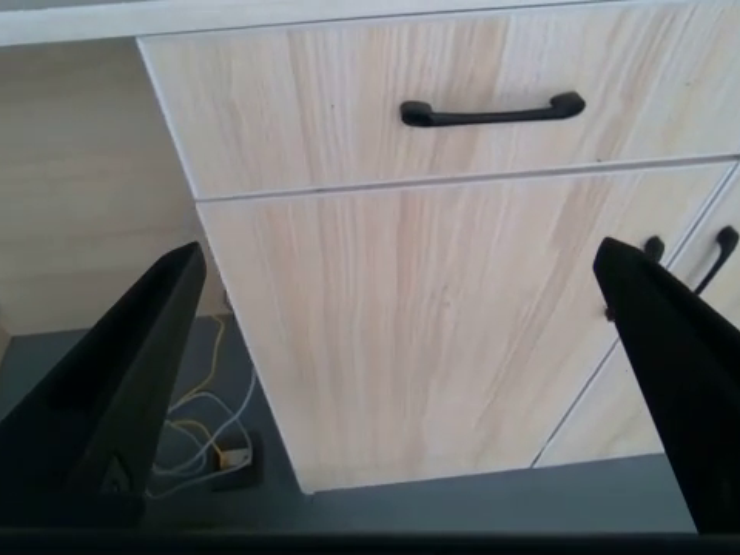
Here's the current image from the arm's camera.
**Question:** What's the camera depth reading for the spot at (17, 319)? Reply in plain English.
**Answer:** I'd estimate 49.0 in.

**Question:** Of the two, the spot at (96, 267) and the spot at (407, 122), which one is farther back? Reply in plain English.
**Answer:** The spot at (96, 267) is the more distant one.

**Question:** In terms of depth, which comes first from the camera: the spot at (713, 162) or the spot at (489, 457)? Reply in plain English.
**Answer:** The spot at (713, 162) is nearer the lens.

**Question:** From the camera, how far is the drawer handle at pixel (494, 113)? Reply in plain English.
**Answer:** Approximately 14.7 in.

